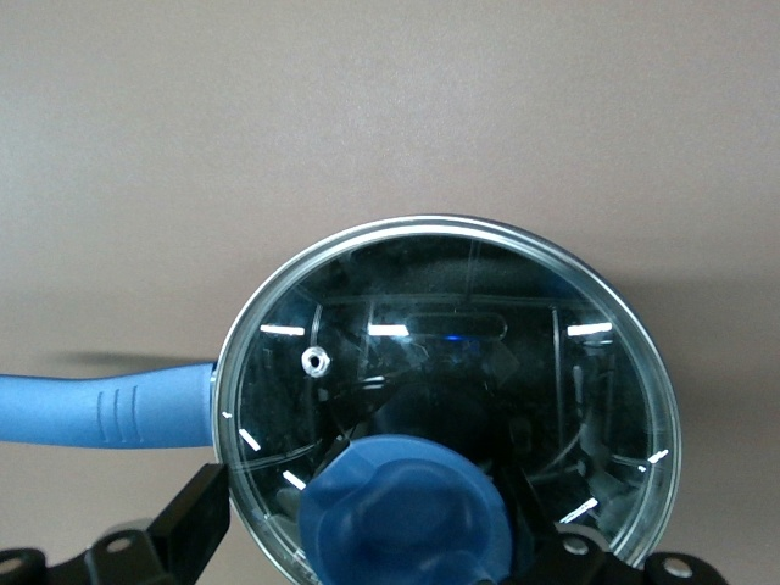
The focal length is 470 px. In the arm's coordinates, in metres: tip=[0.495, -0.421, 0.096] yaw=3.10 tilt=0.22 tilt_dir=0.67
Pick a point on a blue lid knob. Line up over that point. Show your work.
Blue lid knob: at (410, 512)
Going straight down, the gripper lands at: (364, 476)
Error right in the image: about 0.021 m
Error up in the image: about 0.014 m (as if seen from straight overhead; perspective puts the point's pixel below the landing spot)
Image right, in the arm's axes = (cos(yaw), sin(yaw)) = (cos(3.10), sin(3.10)) = (-0.999, 0.042)
Image up, in the arm's axes = (-sin(yaw), cos(yaw)) = (-0.042, -0.999)
Move = error right * image right + error up * image up = 0.021 * (-0.999, 0.042) + 0.014 * (-0.042, -0.999) = (-0.022, -0.013) m
Goal = tip + move = (0.495, -0.421) + (-0.022, -0.013) = (0.473, -0.434) m
Distance to move = sqrt((-0.022)^2 + (-0.013)^2) = 0.026 m
Lined up before the move (within 0.02 m)? 0.026 >= 0.02, so no
